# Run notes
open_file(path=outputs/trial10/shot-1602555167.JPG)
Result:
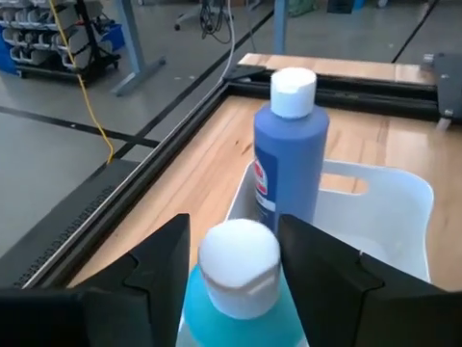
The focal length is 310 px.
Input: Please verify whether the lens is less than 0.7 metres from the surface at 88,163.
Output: No
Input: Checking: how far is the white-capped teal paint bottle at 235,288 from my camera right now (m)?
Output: Approx. 0.09 metres
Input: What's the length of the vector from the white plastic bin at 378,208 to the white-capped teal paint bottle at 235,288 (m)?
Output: Approx. 0.22 metres
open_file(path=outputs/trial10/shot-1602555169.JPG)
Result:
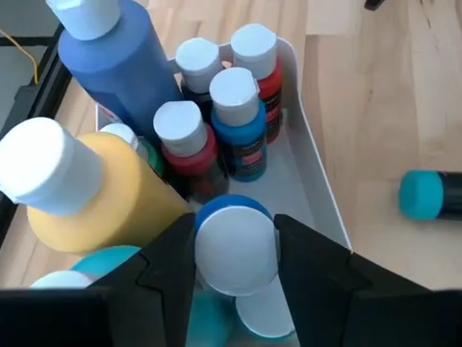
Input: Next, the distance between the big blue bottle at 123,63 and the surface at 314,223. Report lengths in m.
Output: Approx. 0.17 metres
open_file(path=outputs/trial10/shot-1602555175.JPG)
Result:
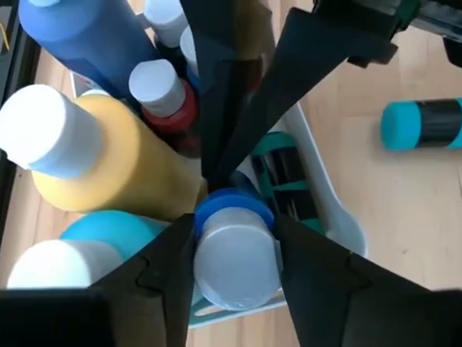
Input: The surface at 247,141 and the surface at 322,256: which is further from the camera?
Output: The surface at 247,141
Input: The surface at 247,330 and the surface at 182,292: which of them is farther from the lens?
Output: The surface at 247,330
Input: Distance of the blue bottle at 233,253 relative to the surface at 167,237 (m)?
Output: Approx. 0.02 metres
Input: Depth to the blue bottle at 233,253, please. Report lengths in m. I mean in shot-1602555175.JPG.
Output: Approx. 0.09 metres
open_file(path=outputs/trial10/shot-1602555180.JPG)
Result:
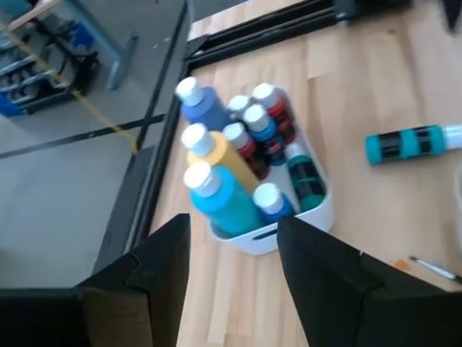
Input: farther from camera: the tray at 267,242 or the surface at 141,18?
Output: The surface at 141,18
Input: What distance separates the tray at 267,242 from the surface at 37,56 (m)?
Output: Approx. 2.74 metres
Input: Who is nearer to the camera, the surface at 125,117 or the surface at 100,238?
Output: The surface at 100,238
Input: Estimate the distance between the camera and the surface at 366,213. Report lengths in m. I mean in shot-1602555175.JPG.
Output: Approx. 0.23 metres
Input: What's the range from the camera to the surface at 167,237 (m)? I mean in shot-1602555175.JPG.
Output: Approx. 0.08 metres
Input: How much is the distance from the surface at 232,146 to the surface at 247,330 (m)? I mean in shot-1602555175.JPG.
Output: Approx. 0.16 metres
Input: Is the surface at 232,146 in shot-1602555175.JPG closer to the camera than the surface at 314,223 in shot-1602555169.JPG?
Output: Yes
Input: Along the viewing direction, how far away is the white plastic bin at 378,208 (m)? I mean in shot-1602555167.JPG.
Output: Approx. 0.27 metres
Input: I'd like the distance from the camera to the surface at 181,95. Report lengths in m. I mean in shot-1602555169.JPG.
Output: Approx. 0.19 metres
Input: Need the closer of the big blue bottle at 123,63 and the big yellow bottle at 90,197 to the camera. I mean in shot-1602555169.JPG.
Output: The big yellow bottle
